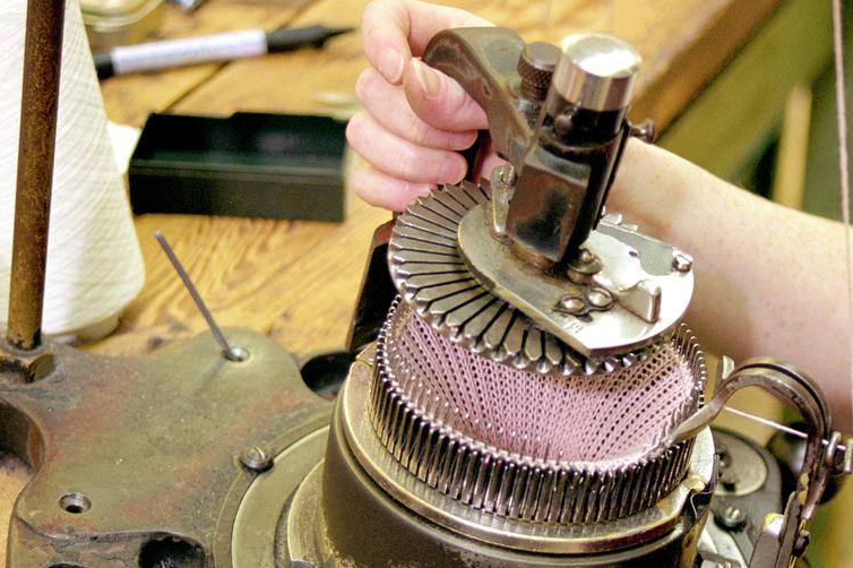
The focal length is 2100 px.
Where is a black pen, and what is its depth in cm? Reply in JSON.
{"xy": [212, 48], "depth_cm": 115.0}
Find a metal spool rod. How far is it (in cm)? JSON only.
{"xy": [35, 142], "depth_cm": 81.8}
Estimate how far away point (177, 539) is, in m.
0.818
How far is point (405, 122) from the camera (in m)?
0.864
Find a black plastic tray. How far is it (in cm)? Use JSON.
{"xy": [239, 166], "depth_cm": 103.6}
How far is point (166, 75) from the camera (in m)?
1.138
